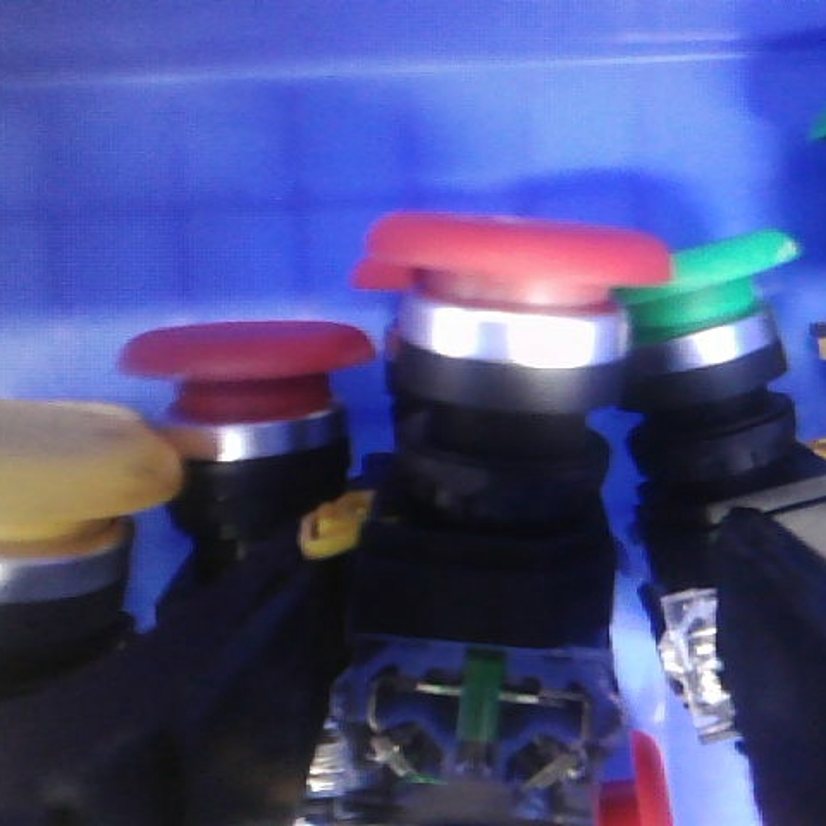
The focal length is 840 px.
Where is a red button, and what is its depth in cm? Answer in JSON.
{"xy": [243, 370], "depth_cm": 12.1}
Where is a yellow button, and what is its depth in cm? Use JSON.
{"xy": [55, 468], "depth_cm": 10.0}
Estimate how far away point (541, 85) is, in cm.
15.8
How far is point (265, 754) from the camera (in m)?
0.089
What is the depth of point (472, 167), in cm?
16.0
